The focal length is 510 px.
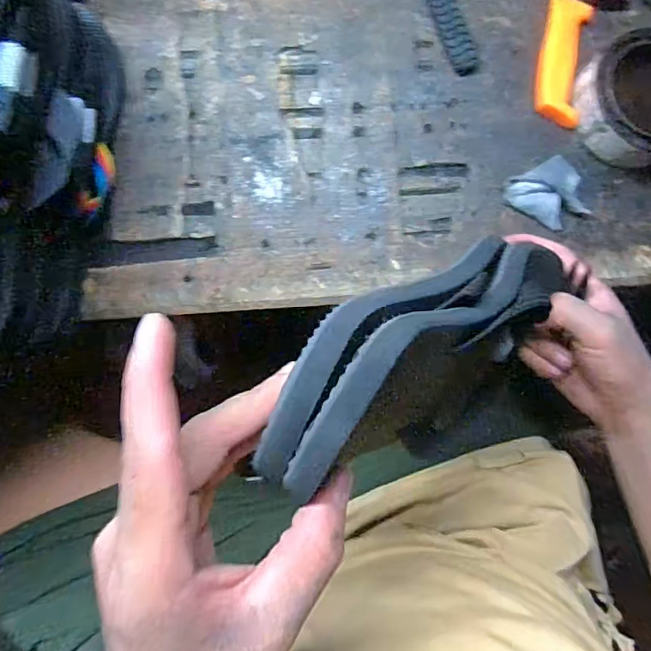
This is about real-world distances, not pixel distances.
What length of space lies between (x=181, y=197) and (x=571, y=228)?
33.3 centimetres

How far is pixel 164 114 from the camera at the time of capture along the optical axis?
0.417 m

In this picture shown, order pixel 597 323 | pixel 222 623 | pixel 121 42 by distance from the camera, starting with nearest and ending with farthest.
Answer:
pixel 222 623, pixel 597 323, pixel 121 42

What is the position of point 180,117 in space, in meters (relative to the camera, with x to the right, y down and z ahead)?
(-0.122, -0.176, 0.419)

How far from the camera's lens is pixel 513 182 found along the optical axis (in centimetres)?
41.8

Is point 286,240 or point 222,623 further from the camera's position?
point 286,240

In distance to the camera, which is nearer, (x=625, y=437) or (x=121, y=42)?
(x=625, y=437)

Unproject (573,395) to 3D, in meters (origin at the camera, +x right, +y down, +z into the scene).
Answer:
(0.190, 0.052, 0.391)

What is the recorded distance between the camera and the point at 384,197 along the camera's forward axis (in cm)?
41.8

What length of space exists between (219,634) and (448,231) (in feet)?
1.086

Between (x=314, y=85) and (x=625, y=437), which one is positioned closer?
(x=625, y=437)

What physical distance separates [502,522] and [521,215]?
9.79 inches

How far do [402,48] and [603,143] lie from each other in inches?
7.49

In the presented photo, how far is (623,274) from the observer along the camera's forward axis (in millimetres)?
428

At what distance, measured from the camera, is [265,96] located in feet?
1.389

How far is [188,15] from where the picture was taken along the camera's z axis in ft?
1.374

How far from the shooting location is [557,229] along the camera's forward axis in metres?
0.413

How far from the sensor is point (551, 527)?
418 mm

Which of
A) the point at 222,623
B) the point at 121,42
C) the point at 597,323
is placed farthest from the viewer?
the point at 121,42

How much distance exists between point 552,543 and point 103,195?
443 millimetres

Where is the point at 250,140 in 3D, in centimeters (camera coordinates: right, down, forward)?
(-6.4, -15.9, 42.2)

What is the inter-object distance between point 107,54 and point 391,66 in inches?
9.33

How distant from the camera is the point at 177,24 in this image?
0.417 metres
